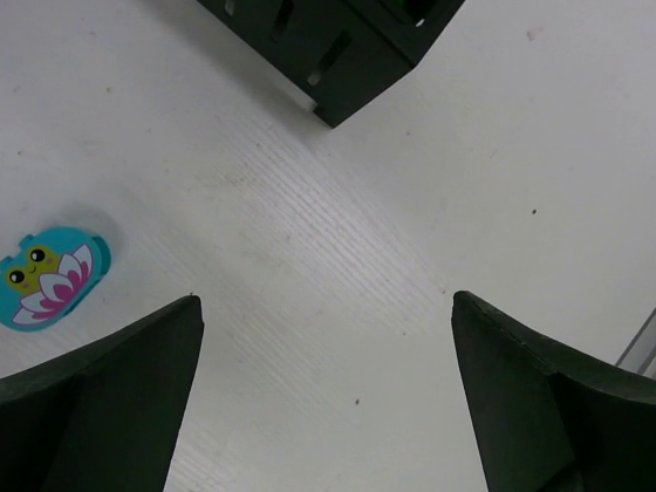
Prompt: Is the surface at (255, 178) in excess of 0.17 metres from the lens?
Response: yes

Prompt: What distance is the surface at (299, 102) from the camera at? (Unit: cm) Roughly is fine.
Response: 32 centimetres

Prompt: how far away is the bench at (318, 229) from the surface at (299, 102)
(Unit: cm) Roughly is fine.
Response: 9 centimetres

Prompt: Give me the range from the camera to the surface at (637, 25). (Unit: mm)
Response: 405 millimetres

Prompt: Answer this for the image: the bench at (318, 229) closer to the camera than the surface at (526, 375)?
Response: no

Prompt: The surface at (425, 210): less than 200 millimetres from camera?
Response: no

